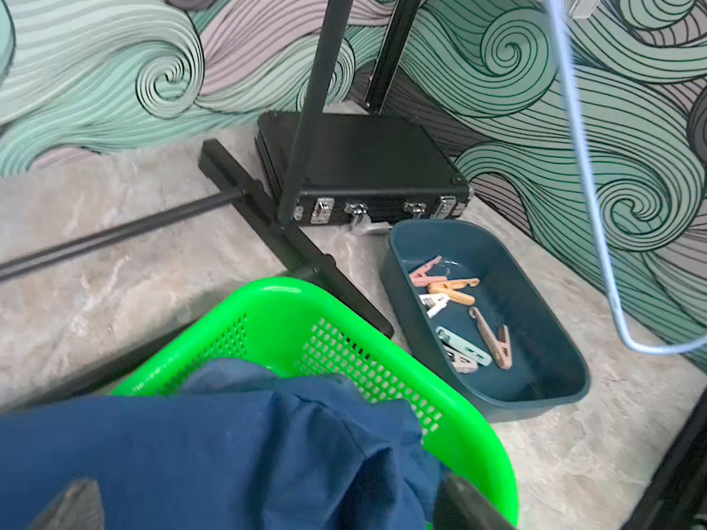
- depth reading for the surface at 186,41: 60 centimeters.
- the surface at 568,358 camera distance: 53 centimeters.
- nearer of the surface at 695,245 and the surface at 208,28: The surface at 208,28.
- the surface at 68,97 z-depth: 52 centimeters.
- larger camera distance the surface at 310,38 or the surface at 356,495: The surface at 310,38.
